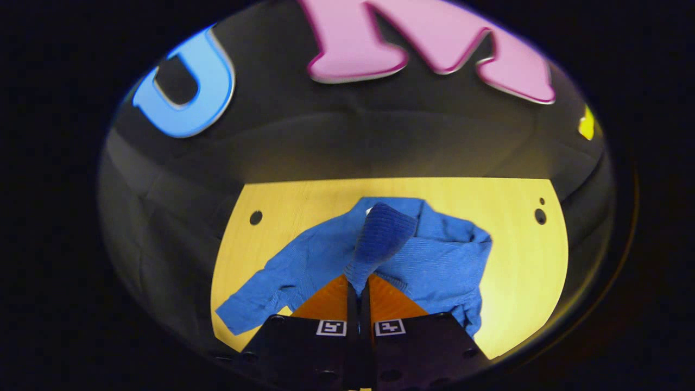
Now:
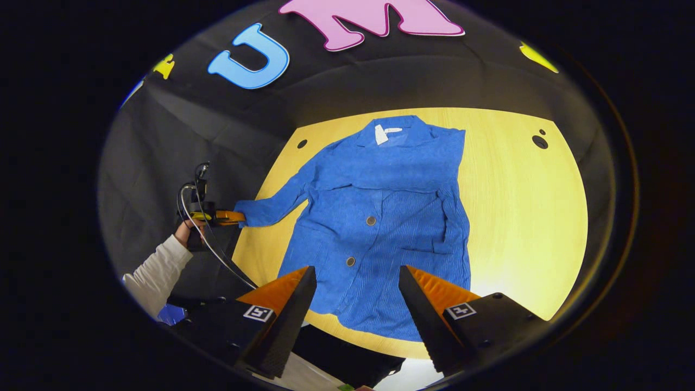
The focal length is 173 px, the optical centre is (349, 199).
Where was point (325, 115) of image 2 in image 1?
[285, 177]
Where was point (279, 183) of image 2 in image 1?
[238, 275]
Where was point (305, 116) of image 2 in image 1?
[258, 177]
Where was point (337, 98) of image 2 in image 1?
[309, 159]
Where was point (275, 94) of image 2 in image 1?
[211, 147]
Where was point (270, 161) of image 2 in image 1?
[215, 222]
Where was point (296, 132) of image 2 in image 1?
[244, 196]
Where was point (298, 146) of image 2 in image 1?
[251, 221]
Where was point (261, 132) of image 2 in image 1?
[200, 187]
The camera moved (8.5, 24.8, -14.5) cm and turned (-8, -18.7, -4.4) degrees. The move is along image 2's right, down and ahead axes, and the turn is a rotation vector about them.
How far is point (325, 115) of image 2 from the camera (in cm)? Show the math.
In image 1: (285, 177)
Lens distortion: too large to triangulate
Estimated depth ≈ 64.9 cm
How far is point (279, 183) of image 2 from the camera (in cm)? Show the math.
In image 1: (238, 275)
Lens distortion: too large to triangulate
Estimated depth ≈ 66.0 cm
